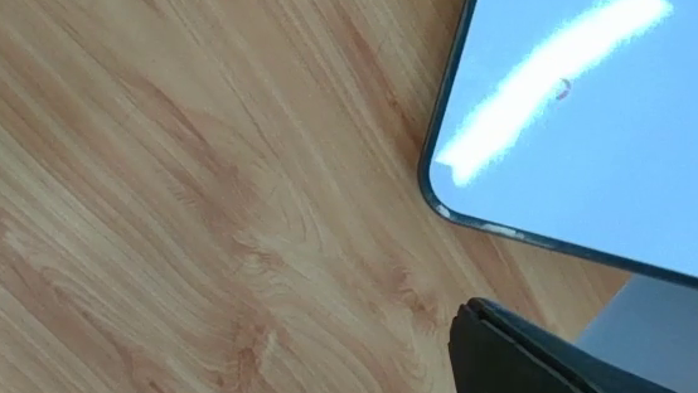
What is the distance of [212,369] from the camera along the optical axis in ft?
1.292

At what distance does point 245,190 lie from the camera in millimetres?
385

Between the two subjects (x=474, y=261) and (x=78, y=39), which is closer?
(x=78, y=39)

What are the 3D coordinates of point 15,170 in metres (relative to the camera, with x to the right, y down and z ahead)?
(-0.141, -0.011, 0.326)

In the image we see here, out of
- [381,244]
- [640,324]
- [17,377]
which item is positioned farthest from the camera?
[640,324]

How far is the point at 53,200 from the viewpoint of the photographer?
337mm

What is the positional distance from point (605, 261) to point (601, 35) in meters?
0.105

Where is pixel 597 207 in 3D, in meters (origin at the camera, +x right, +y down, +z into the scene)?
(0.113, 0.005, 0.402)

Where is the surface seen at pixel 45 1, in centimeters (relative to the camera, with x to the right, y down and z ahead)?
(-12.5, -8.1, 32.1)

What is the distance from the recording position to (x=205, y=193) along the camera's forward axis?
0.375m

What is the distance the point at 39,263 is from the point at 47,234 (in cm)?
1.3

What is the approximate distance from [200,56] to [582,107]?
0.179 metres

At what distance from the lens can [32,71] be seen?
1.059ft

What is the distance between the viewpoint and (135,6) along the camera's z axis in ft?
1.119

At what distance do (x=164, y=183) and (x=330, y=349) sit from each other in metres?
0.131

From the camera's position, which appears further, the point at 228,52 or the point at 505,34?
the point at 505,34

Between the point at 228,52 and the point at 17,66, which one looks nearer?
the point at 17,66

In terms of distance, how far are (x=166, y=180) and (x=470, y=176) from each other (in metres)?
0.146

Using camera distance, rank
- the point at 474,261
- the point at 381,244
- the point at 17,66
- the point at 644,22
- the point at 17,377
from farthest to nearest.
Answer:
the point at 474,261, the point at 381,244, the point at 644,22, the point at 17,377, the point at 17,66

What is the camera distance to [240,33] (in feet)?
1.211

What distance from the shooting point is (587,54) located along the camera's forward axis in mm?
399

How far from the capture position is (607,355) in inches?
20.58

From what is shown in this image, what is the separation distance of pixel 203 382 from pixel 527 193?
7.11 inches
